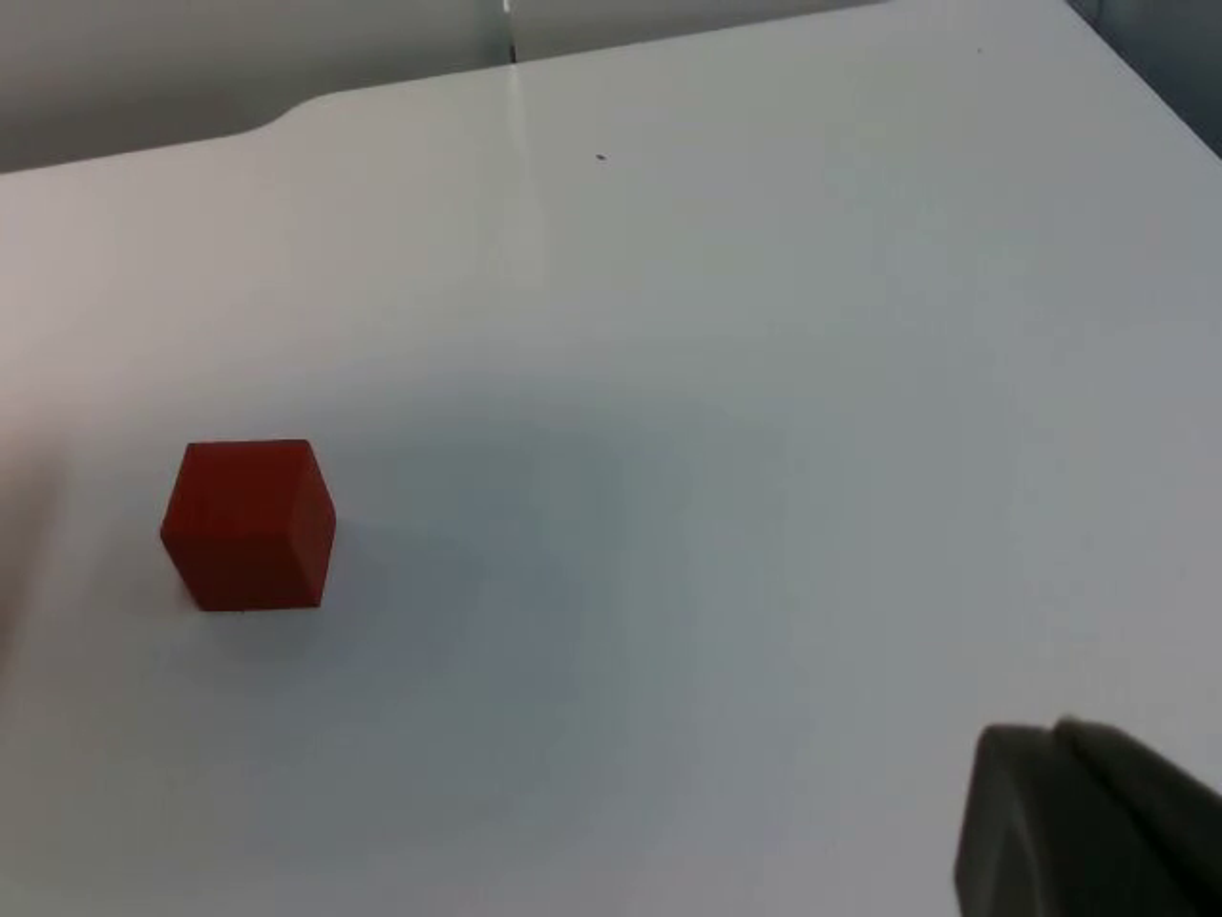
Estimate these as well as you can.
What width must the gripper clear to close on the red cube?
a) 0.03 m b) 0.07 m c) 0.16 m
b) 0.07 m
